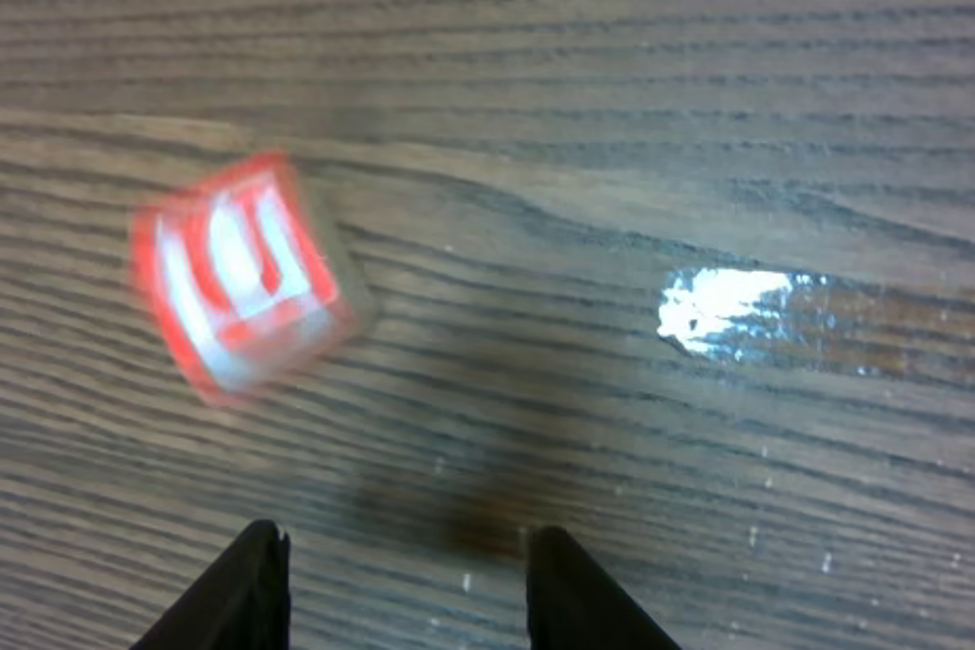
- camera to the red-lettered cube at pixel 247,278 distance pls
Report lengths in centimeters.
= 14.8
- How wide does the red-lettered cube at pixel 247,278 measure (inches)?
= 1.7
